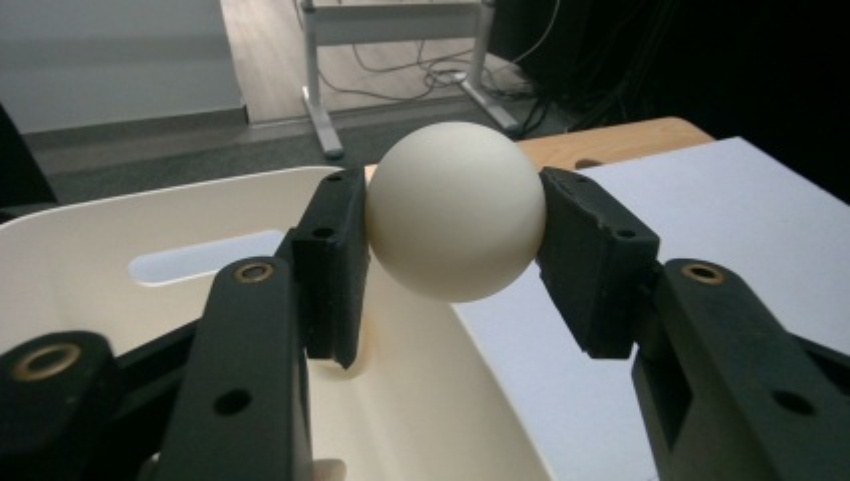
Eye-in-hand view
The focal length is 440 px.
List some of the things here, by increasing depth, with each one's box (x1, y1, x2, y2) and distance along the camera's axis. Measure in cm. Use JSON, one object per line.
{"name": "white plastic bin", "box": [0, 168, 551, 481], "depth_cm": 24.0}
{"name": "white paper sheet", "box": [457, 138, 850, 481], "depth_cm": 51.2}

